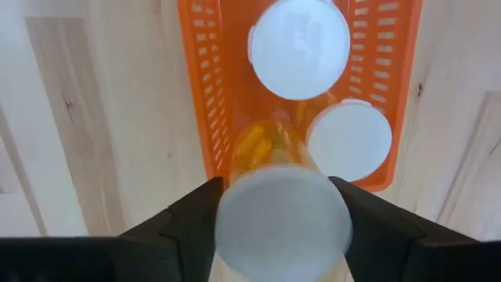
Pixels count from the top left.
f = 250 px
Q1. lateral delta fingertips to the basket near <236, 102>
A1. Left 2.3 cm

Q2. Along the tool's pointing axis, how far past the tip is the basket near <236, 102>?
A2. Approximately 9.3 cm

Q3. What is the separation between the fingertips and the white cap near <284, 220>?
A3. Approximately 3.4 cm

